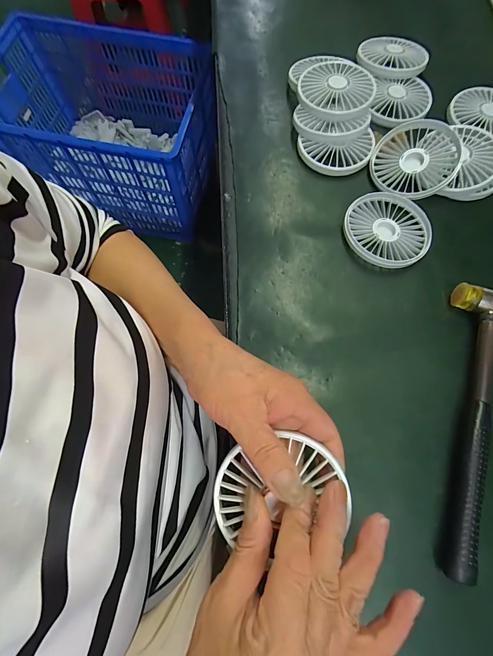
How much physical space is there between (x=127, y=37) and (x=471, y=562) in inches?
51.64

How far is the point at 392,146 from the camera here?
35.6 centimetres

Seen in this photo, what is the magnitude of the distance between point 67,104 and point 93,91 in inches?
4.74

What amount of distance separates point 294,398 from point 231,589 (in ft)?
0.355

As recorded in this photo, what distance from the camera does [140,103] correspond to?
1106 millimetres

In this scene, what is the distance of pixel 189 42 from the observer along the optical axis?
2.889 feet

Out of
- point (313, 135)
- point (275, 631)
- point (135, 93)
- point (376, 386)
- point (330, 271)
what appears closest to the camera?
point (275, 631)

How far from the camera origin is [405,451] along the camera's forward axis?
26.4cm

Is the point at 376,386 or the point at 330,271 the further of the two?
the point at 330,271

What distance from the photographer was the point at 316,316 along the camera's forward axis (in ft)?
0.981

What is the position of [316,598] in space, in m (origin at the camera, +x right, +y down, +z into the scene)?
(0.035, 0.136, 0.154)

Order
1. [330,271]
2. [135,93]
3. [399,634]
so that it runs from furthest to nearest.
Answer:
[135,93] > [330,271] > [399,634]

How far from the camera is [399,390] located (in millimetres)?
275

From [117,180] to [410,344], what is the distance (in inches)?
37.38

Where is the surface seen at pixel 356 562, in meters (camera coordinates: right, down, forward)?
(0.061, 0.130, 0.170)

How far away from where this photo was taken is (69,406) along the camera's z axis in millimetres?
160

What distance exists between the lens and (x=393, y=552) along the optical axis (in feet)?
0.804

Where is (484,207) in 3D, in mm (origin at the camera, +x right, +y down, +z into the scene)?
(279, -142, 358)

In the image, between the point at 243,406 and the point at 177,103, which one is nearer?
the point at 243,406

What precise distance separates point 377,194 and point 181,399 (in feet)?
0.978

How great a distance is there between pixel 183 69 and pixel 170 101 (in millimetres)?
140

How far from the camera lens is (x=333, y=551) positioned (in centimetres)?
16.4
